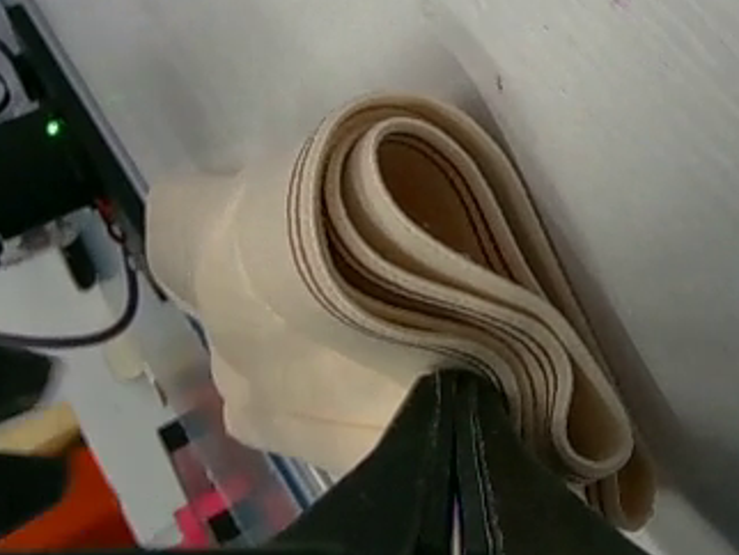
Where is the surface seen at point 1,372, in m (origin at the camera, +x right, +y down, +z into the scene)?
(-0.096, 0.025, 0.250)

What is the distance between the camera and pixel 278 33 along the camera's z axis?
0.620ft

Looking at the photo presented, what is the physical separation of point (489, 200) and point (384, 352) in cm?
2.7

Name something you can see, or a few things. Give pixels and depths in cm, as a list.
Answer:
- green light (53, 129): 51.1 cm
- garment (405, 246): 12.5 cm

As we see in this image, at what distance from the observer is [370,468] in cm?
10.0

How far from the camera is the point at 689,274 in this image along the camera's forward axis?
103 mm

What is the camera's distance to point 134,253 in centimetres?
55.9

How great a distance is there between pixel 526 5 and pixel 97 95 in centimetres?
42.2

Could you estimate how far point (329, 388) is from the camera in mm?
174

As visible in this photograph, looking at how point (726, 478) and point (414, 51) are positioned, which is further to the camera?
point (414, 51)

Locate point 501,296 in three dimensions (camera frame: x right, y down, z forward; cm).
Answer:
(1.8, 0.3, 12.4)

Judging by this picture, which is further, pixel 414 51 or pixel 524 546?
pixel 414 51

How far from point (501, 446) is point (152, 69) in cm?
25.4

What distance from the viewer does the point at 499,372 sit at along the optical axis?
128mm

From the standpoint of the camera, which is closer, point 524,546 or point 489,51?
point 524,546

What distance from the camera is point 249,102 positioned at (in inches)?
9.18

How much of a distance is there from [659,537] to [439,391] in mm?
46

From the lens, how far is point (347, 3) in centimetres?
15.2
